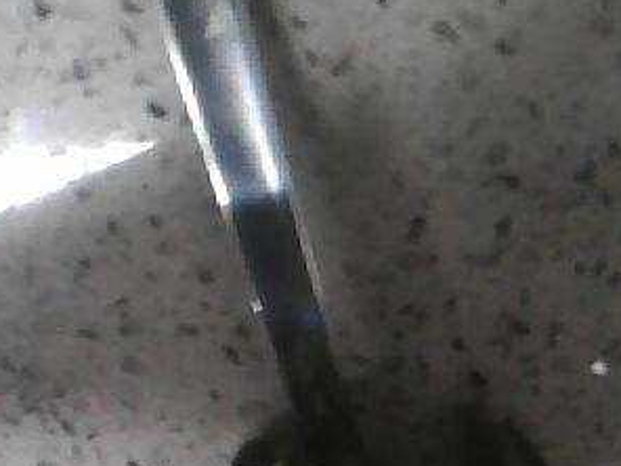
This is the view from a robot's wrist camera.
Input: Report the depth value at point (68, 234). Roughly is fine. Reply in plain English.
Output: I'd say 11 centimeters.
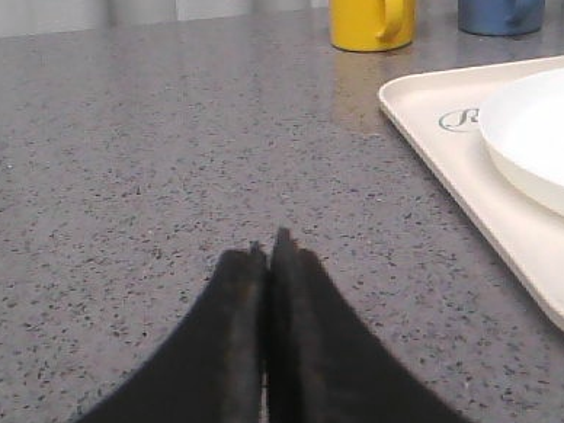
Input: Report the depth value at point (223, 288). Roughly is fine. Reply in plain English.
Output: I'd say 11 centimeters.
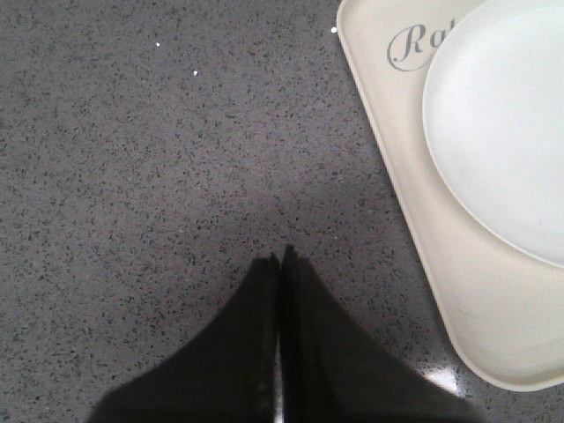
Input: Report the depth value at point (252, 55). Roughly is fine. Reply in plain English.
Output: I'd say 31 centimeters.
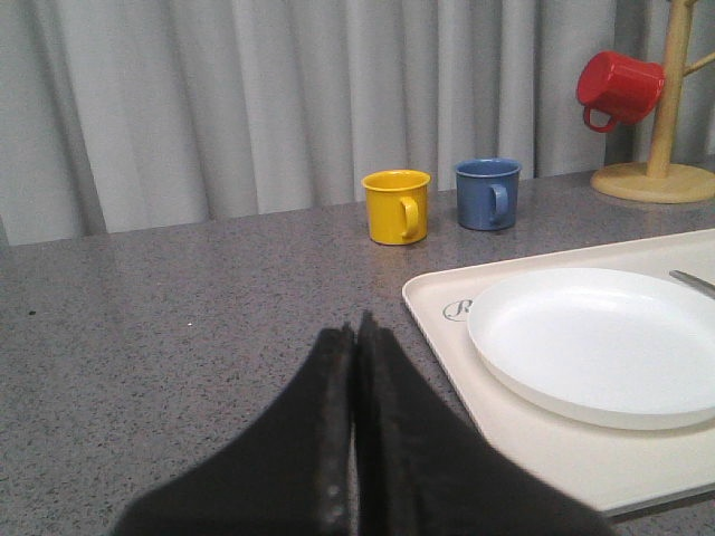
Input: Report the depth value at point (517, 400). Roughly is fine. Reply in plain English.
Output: I'd say 36 centimeters.
